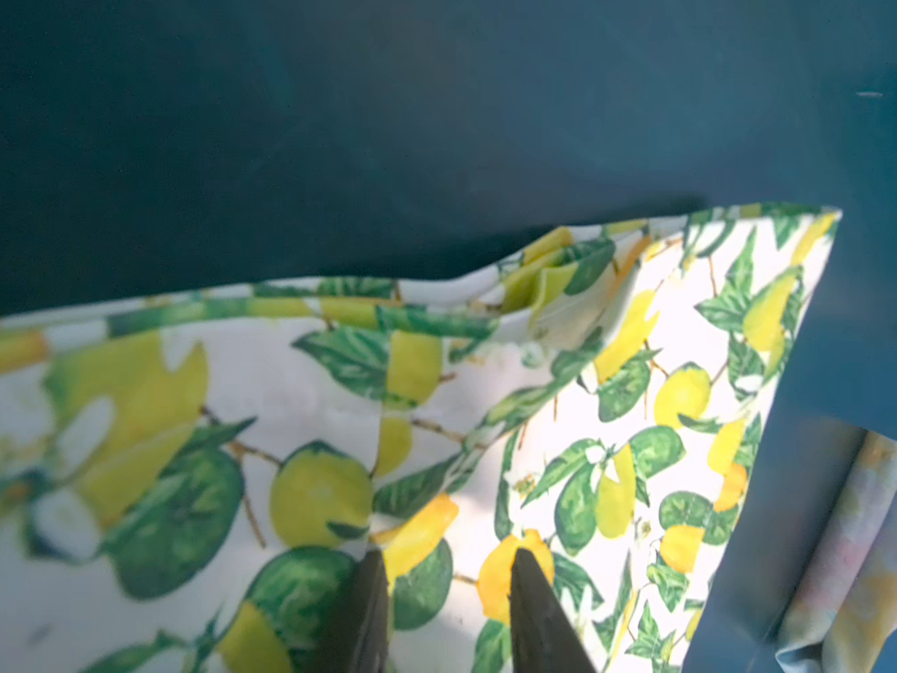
Lateral shift needed to align the end effector with the lemon cloth at (177, 554)?
[1] right: 4 cm [2] left: 4 cm
-> 2
Tell me how far into the scene the lemon cloth at (177, 554) sits, measured from the camera.
[1] 3 cm [2] 2 cm [3] 6 cm [4] 13 cm
-> 3
